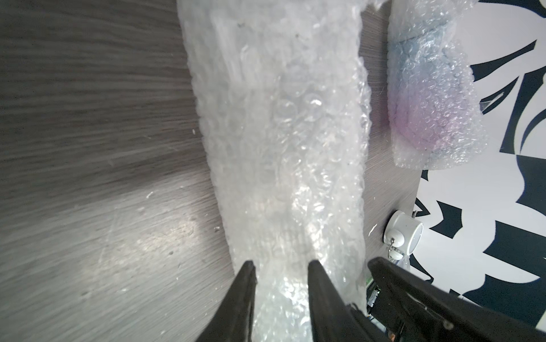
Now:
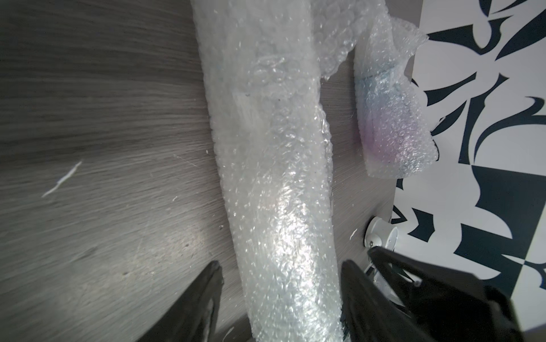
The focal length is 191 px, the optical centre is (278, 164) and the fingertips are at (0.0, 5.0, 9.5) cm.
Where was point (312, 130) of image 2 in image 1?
[349, 96]
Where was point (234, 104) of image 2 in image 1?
[219, 44]
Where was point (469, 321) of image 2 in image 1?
out of view
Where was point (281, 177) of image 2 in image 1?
[295, 170]
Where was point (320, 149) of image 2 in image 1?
[358, 128]
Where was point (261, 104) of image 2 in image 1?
[264, 42]
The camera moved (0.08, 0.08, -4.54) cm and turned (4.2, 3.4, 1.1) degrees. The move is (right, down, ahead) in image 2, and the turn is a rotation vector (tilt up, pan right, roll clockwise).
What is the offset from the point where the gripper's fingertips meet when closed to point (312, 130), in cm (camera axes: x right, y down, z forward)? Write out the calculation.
Match in image 1: (349, 96)
Lens distortion: small
Without the rotation = (349, 96) rotated by (-4.2, -3.4, -1.1) degrees = (334, 111)
Shift in x = 334 - 312 = 22 px
Pixels from centre = 334 - 278 = 56 px
Depth = (focal length * move right - pixels from centre * move ahead) / shift = (191 * 0.08 - 56 * (-4.54)) / 22 = (15.28 - (-254.24)) / 22 = 269.52 / 22 = 12.3 cm
Right of the camera ≈ 2.2 cm
Down from the camera ≈ -2.0 cm
Offset = (right, down, depth) - fingertips = (2.2, -2.0, 12.3) - (0.0, 5.0, 9.5) = (2.2, -7.0, 2.8) cm
Between the fingers? no
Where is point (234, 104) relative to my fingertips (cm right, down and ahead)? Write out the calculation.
Match in image 1: (219, 44)
Lens distortion: small
Without the rotation = (219, 44) rotated by (-4.2, -3.4, -1.1) degrees = (207, 62)
Shift in y = 62 - 104 = -42 px
Pixels from centre = 62 - 164 = -102 px
Depth = (focal length * move down - pixels from centre * move ahead) / shift = (191 * 0.08 - (-102) * (-4.54)) / (-42) = (15.28 - 463.08) / (-42) = -447.8 / (-42) = 10.7 cm
Right of the camera ≈ -2.4 cm
Down from the camera ≈ -3.2 cm
Offset = (right, down, depth) - fingertips = (-2.4, -3.2, 10.7) - (0.0, 5.0, 9.5) = (-2.4, -8.2, 1.2) cm
Between the fingers? no
